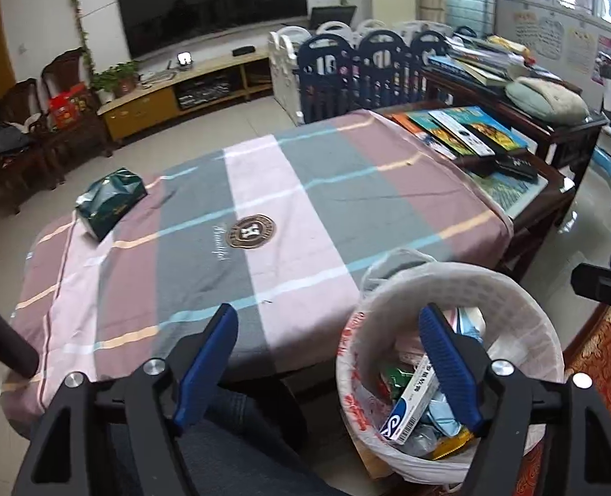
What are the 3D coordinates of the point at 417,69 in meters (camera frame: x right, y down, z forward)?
(0.733, -1.184, 1.655)

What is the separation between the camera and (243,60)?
80.21 inches

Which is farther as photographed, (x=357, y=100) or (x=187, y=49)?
(x=187, y=49)

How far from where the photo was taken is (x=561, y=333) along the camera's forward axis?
679 millimetres

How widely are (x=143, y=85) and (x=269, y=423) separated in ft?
8.514

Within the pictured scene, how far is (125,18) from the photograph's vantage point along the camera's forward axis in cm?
164.2

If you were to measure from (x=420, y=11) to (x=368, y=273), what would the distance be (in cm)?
310.4

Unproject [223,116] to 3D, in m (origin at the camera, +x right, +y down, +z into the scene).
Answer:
(-0.659, -1.025, 2.162)

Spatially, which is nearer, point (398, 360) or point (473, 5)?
point (398, 360)

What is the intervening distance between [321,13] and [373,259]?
2765mm

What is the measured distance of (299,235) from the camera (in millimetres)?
473

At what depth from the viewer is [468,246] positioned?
1.351ft

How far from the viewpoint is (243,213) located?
527 millimetres

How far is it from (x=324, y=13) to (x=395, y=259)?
2.788 metres

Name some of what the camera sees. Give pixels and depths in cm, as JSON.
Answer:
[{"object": "white trash bin", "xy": [511, 293], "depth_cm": 33.7}, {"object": "green tissue pack", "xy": [112, 202], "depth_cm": 52.8}, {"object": "cloth-covered table", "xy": [300, 190], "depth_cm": 55.3}]

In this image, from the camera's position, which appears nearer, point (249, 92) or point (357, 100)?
point (357, 100)

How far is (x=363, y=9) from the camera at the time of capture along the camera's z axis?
232.3 centimetres

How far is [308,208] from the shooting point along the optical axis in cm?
51.5
